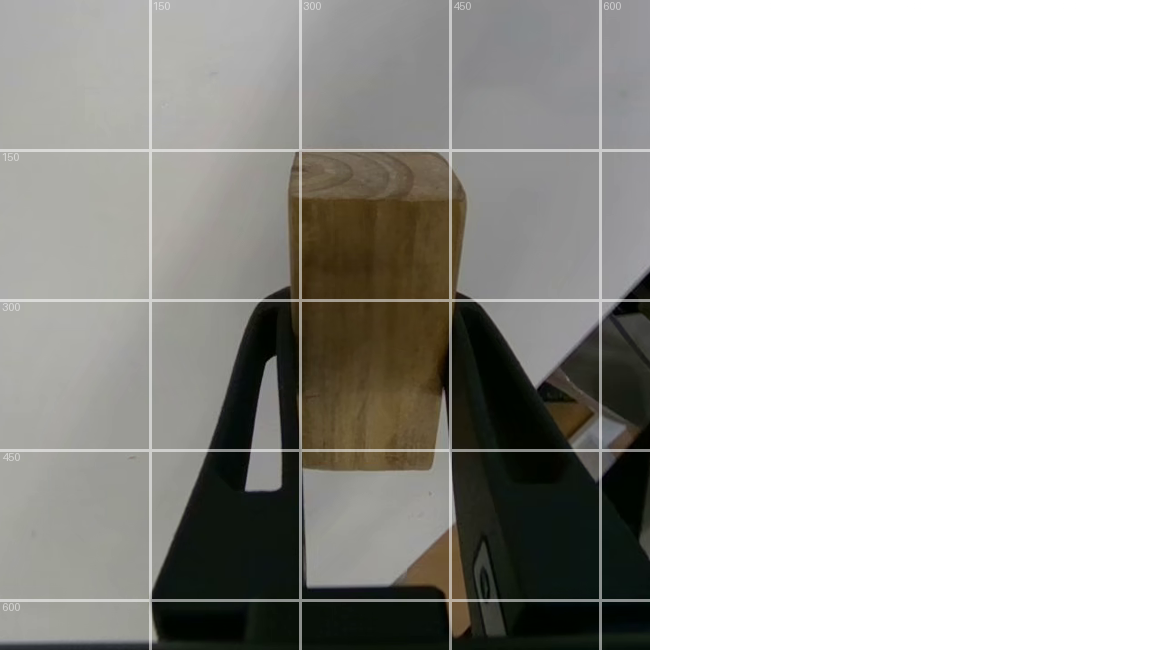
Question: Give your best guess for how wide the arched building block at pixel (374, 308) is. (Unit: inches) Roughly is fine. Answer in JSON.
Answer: {"value_in": 1}

